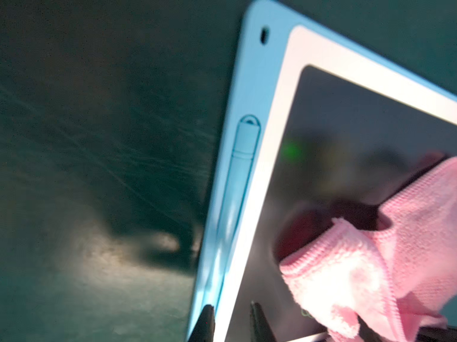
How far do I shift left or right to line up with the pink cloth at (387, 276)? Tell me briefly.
For the pink cloth: 0.09 m right.
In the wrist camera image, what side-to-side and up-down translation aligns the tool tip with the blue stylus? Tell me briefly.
About 0.01 m right and 0.07 m up.
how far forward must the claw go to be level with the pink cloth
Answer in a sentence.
The pink cloth is 0.02 m ahead.
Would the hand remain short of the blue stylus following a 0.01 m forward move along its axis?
yes
